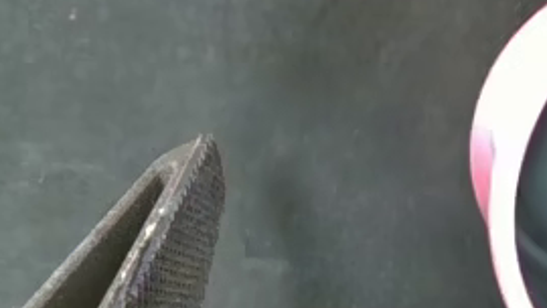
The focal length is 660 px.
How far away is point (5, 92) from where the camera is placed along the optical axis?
0.543ft

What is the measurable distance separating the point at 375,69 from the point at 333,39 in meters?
0.012

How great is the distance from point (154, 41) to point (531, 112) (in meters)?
0.091

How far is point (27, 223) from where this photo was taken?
0.172m

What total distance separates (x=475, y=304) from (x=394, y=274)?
0.022 m

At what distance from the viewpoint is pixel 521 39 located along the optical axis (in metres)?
0.132

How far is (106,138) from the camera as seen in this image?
0.164 meters

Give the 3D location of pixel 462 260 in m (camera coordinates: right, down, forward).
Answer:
(0.047, 0.027, 0.157)

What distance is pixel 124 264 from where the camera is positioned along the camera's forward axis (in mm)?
94

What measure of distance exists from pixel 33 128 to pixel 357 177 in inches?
2.99

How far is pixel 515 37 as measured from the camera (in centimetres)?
14.1

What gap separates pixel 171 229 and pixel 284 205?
0.062 meters

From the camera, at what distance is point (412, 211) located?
157 mm

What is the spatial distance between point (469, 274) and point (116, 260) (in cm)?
9.4

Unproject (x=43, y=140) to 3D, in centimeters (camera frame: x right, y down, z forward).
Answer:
(-5.2, -0.3, 16.6)

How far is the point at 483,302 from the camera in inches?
6.25

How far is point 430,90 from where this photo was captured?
15.0 cm

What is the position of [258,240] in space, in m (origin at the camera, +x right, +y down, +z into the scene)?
(-0.003, 0.021, 0.164)
